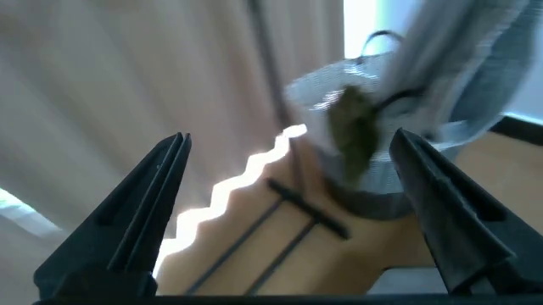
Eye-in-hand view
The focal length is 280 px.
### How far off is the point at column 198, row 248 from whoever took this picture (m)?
1.008

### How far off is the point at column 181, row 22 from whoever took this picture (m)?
0.753

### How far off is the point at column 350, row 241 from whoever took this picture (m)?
0.906

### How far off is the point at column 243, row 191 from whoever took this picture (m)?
1.145

